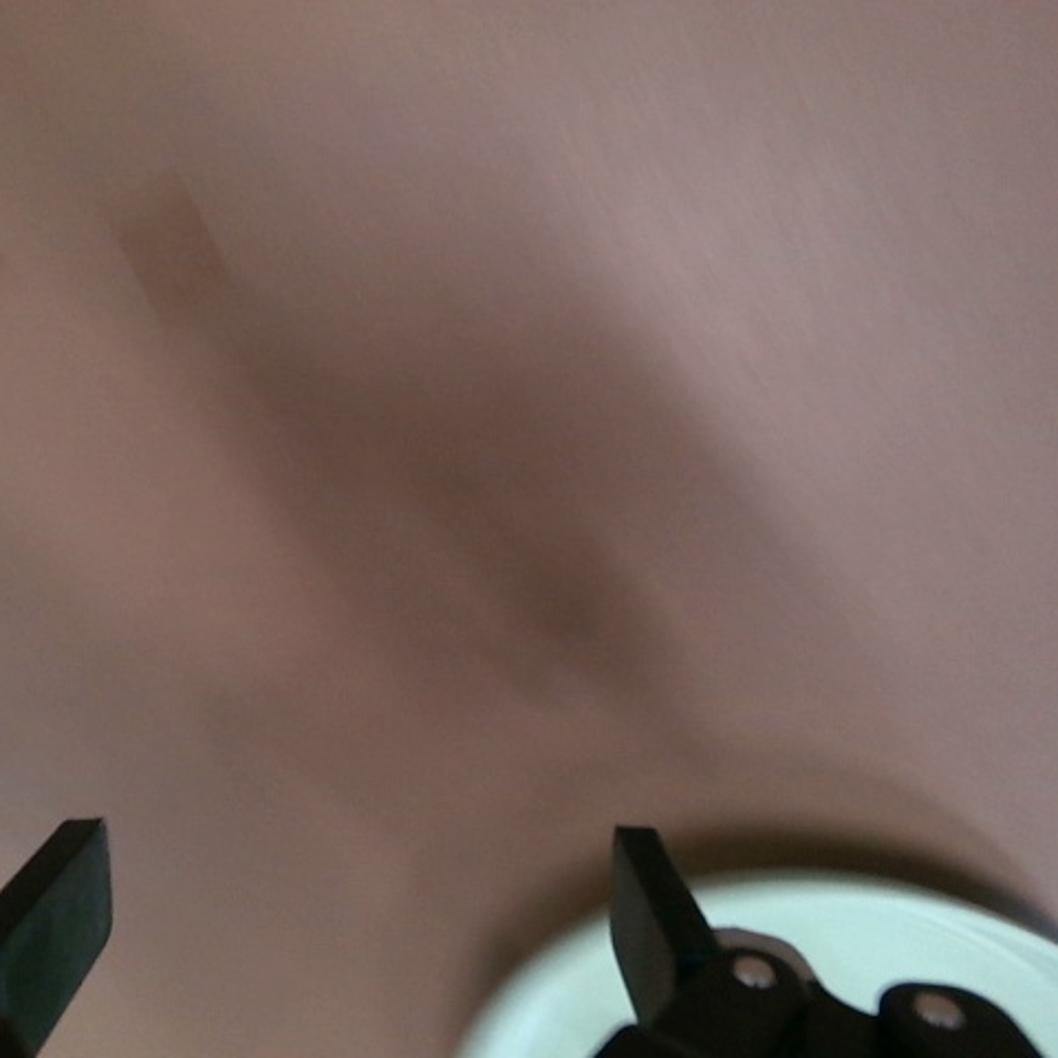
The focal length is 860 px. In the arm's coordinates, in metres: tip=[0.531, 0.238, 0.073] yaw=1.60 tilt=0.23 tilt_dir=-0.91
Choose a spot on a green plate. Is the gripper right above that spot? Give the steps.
Green plate: pixel (858, 968)
Spot straight below the gripper: (432, 678)
Error right in the picture ≈ 0.118 m
Error up in the picture ≈ -0.076 m
Picture right, in the arm's axes = (cos(yaw), sin(yaw)) = (cos(1.60), sin(1.60)) = (-0.029, 1.000)
Picture up, in the arm's axes = (-sin(yaw), cos(yaw)) = (-1.000, -0.029)
Move = error right × picture right + error up × picture up = 0.118 × (-0.029, 1.000) + (-0.076) × (-1.000, -0.029) = (0.073, 0.120) m
Goal = tip + move = (0.531, 0.238) + (0.073, 0.120) = (0.604, 0.358) m
Length of the move = √(0.073² + 0.120²) = 0.140 m
Lined up (within 0.02 m)? 0.140 ≥ 0.02, so no
